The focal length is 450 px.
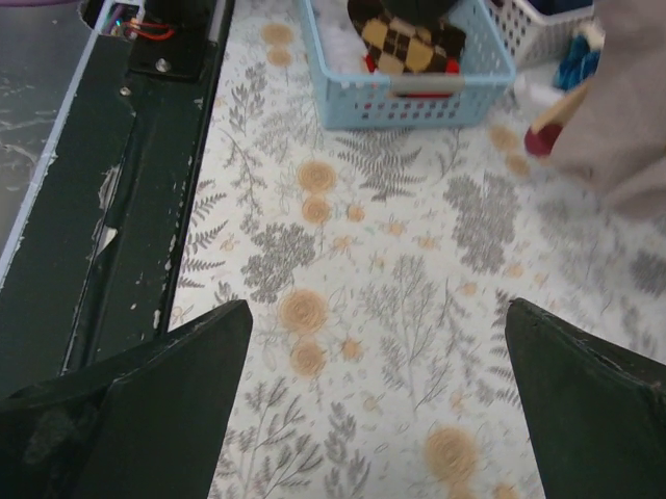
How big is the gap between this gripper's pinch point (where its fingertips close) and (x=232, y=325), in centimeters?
4.5

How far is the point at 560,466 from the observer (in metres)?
0.10

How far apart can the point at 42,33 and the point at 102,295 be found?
316 mm

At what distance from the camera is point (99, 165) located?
0.44 m

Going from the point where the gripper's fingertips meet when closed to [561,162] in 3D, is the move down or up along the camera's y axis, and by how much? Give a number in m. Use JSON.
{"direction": "up", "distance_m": 0.097}

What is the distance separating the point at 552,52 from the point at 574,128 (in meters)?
0.30

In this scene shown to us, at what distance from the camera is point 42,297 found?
14.93 inches

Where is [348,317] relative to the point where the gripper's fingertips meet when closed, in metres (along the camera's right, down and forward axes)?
(0.000, 0.041, 0.256)

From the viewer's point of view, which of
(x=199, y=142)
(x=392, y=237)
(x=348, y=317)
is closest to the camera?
(x=348, y=317)

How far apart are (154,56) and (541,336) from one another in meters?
0.52

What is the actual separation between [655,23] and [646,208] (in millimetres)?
137

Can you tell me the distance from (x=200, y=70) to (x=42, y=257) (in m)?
0.25

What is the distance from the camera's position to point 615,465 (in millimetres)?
76

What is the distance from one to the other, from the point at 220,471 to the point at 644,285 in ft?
1.50

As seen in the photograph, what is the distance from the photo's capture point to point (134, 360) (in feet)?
0.32

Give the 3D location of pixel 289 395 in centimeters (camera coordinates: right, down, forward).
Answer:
(-3.4, 11.9, 36.9)

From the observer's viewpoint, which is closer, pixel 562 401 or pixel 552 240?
pixel 562 401

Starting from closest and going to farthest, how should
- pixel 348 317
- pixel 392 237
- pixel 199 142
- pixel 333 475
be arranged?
1. pixel 333 475
2. pixel 348 317
3. pixel 392 237
4. pixel 199 142

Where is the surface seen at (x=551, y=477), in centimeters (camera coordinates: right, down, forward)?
(5.5, 5.7, 10.7)

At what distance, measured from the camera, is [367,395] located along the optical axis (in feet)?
1.23

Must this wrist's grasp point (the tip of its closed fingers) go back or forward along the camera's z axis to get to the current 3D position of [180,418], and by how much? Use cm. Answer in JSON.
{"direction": "back", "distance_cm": 4.5}

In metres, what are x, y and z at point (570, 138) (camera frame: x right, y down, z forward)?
(0.201, -0.094, 0.362)

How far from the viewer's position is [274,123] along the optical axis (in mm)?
497

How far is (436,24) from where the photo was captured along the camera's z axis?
21.03 inches

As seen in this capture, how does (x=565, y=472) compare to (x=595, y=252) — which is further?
(x=595, y=252)

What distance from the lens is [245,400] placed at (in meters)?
0.36

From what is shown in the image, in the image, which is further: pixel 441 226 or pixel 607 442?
pixel 441 226
